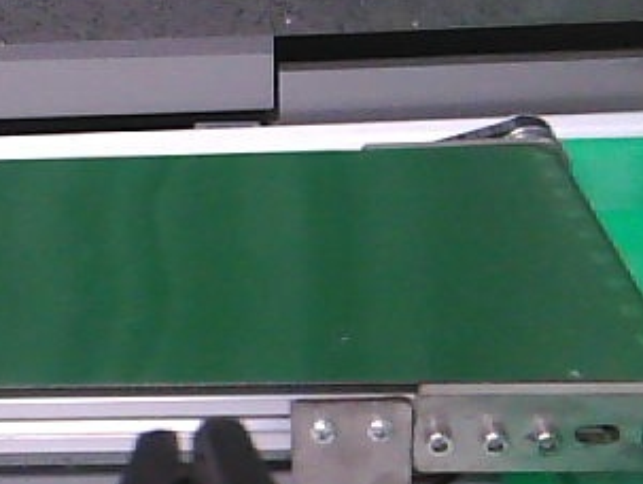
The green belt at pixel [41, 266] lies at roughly 0.345 m from the camera.
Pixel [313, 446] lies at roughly 0.297 m from the camera.
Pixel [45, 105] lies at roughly 0.595 m from the camera.
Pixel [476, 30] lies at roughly 0.607 m from the camera.
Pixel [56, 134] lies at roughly 0.610 m from the camera.
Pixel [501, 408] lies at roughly 0.292 m from the camera.
